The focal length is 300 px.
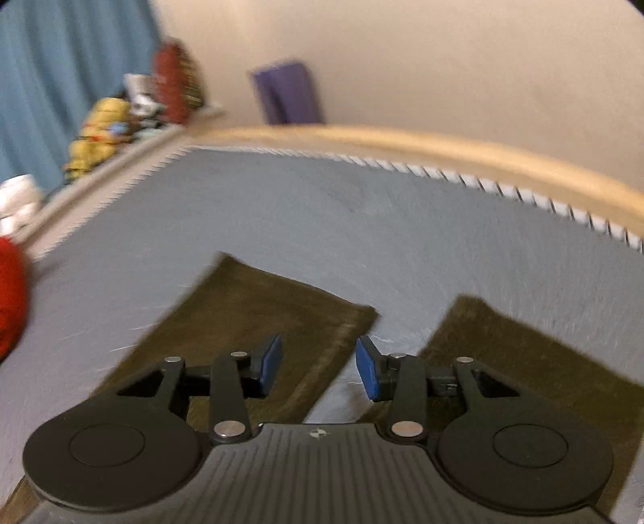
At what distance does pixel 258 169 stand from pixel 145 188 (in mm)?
538

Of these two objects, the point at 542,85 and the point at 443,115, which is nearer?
the point at 542,85

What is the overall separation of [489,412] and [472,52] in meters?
0.783

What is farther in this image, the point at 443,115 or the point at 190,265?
the point at 443,115

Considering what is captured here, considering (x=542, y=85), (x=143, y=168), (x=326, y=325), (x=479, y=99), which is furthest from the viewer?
(x=143, y=168)

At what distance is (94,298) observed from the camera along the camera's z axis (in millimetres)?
460

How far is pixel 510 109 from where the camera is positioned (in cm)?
53.6

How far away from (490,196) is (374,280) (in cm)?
22.6

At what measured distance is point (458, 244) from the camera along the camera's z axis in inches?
12.54

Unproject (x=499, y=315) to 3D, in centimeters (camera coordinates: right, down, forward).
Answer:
(16.1, 3.8, 23.5)

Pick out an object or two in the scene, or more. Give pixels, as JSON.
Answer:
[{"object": "blue curtain", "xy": [60, 72]}]

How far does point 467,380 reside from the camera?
0.076 m

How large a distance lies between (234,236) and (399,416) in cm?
44.1

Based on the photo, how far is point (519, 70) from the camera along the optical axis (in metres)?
0.452

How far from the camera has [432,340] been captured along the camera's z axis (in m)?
0.240

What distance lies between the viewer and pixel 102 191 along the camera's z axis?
90.4 centimetres

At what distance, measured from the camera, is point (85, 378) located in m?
0.307

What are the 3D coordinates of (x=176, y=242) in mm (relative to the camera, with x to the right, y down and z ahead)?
(-268, -58, 517)
